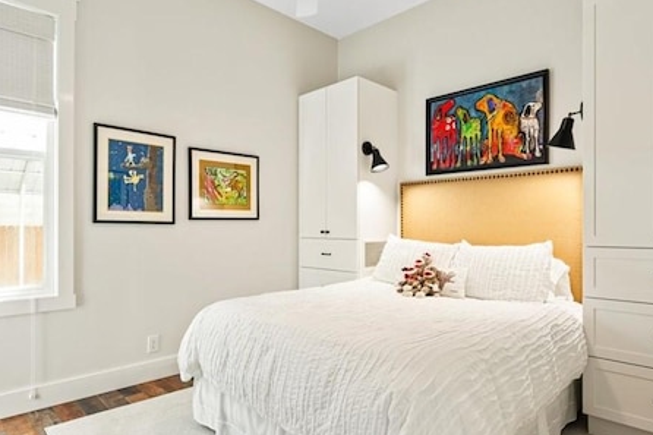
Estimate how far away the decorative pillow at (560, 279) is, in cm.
280.9
